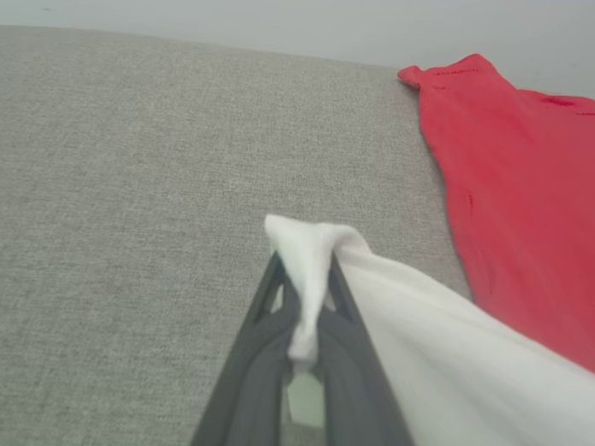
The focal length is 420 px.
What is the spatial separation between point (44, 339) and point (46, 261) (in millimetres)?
35

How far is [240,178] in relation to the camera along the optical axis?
8.46 inches

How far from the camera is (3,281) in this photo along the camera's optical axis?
16.2 cm

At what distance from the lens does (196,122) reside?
0.25 meters

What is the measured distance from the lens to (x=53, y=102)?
252 mm

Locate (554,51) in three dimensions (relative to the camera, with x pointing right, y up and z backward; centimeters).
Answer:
(33.0, 22.1, -51.8)

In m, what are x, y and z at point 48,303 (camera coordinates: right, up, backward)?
(-0.092, -0.030, -0.157)

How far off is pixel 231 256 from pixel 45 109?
15.7cm

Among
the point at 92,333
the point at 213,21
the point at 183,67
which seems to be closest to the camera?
the point at 92,333

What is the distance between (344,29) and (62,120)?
385 millimetres

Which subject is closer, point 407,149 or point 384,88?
point 407,149

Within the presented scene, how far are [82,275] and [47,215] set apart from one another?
0.131 feet

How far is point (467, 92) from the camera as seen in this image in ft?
0.99

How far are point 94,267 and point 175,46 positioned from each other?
23.1 centimetres

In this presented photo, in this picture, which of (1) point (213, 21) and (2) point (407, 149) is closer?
(2) point (407, 149)

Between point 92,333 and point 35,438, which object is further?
point 92,333

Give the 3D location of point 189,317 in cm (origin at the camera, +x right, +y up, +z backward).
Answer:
(-4.0, -3.5, -15.8)

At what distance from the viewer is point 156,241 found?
0.18 m

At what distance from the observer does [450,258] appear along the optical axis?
19.0 cm

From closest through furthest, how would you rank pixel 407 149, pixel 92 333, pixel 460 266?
pixel 92 333 → pixel 460 266 → pixel 407 149

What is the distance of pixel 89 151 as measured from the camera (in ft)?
0.72

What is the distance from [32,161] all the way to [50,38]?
172 mm

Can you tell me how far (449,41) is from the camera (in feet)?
1.70
